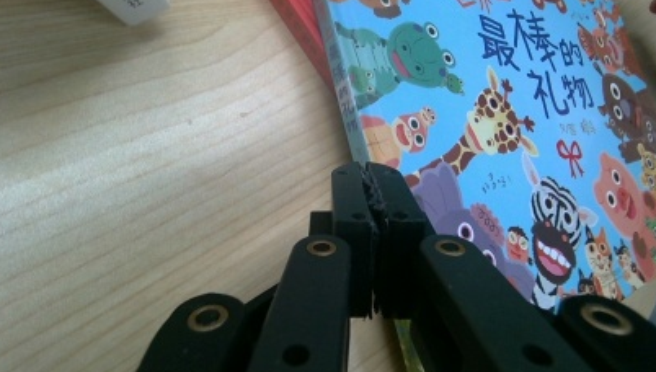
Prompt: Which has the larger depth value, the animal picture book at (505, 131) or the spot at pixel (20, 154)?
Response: Farther: the animal picture book at (505, 131)

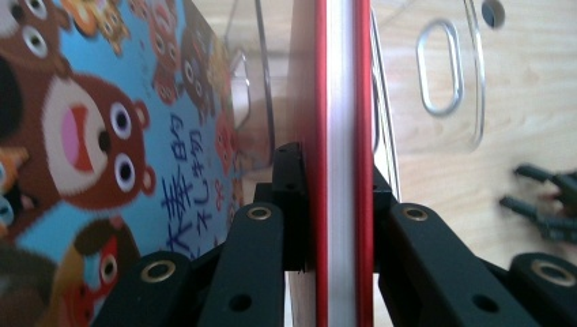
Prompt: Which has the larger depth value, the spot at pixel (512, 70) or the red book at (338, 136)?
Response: Farther: the spot at pixel (512, 70)

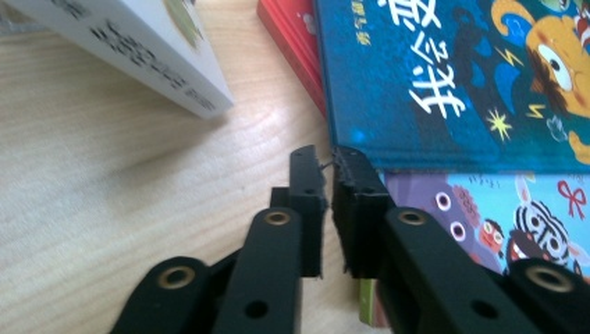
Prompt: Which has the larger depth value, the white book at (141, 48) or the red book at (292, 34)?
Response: Farther: the red book

